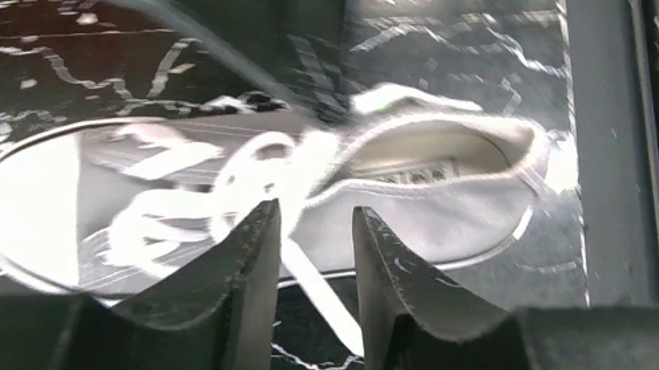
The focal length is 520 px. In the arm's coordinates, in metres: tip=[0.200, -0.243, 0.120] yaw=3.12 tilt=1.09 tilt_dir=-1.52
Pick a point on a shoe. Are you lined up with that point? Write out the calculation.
Shoe: pixel (94, 207)
Spot straight below the gripper: (342, 234)
Offset right in the picture ≈ -0.106 m
Offset up in the picture ≈ 0.011 m
Picture right, in the arm's axes = (cos(yaw), sin(yaw)) = (cos(3.12), sin(3.12)) = (-1.000, 0.022)
Picture up, in the arm's axes = (-sin(yaw), cos(yaw)) = (-0.022, -1.000)
Move = offset right × picture right + offset up × picture up = -0.106 × (-1.000, 0.022) + 0.011 × (-0.022, -1.000) = (0.106, -0.013) m
Target = tip + move = (0.200, -0.243) + (0.106, -0.013) = (0.306, -0.256) m
Length of the move = √(0.106² + (-0.013)²) = 0.107 m
Lined up (within 0.02 m)? 0.107 ≥ 0.02, so no
